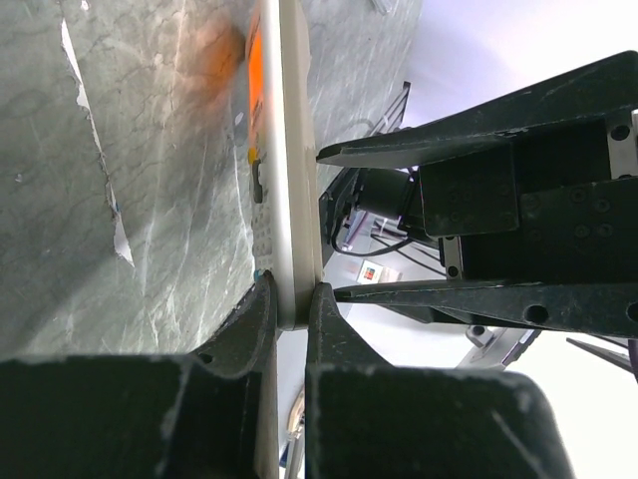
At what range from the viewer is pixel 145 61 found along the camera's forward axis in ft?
0.427

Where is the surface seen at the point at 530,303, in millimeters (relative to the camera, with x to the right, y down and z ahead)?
(83, 24, 151)

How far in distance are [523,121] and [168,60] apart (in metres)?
0.137

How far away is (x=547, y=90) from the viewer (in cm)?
14.9

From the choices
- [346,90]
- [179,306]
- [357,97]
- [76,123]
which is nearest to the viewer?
[76,123]

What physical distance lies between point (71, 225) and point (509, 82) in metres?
0.682

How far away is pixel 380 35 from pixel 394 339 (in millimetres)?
1019

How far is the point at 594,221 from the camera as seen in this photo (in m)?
0.156

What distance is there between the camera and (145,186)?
0.493 feet

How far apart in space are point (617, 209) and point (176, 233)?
185mm

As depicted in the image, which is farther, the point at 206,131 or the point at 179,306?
the point at 179,306

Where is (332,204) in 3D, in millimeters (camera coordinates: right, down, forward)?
(16, -41, 423)

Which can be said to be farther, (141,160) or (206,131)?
(206,131)

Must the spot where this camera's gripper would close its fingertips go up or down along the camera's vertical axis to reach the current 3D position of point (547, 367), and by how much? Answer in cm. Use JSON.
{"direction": "down", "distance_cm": 29.8}

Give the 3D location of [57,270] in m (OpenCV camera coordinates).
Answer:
(-0.084, 0.009, 0.125)

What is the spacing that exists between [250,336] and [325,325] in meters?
0.019

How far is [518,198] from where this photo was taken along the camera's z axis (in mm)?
178

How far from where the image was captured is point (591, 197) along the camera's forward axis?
15.6 centimetres

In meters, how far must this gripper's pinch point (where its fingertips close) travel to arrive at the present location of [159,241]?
0.069

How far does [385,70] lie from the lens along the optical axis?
0.480m

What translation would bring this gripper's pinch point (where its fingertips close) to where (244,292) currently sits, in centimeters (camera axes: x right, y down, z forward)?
(-4.7, 1.9, 13.4)

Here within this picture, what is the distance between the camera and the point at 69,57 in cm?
10.5

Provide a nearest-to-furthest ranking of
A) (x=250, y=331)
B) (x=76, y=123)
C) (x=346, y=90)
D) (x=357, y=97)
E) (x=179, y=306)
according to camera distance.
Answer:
(x=250, y=331)
(x=76, y=123)
(x=179, y=306)
(x=346, y=90)
(x=357, y=97)

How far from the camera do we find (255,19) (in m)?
0.152

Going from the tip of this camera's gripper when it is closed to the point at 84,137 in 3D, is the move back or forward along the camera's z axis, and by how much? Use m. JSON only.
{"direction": "back", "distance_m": 0.031}

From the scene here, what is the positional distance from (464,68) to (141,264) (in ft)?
2.111

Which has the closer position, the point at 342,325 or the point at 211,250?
the point at 342,325
